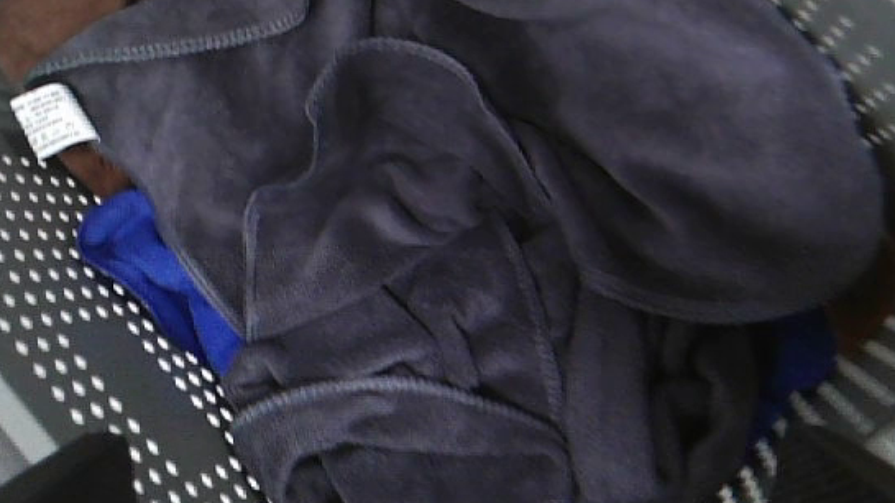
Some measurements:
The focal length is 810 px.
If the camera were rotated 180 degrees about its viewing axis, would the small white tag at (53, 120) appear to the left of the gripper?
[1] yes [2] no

[2] no

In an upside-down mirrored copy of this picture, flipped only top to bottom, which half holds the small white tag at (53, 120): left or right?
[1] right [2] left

[2] left

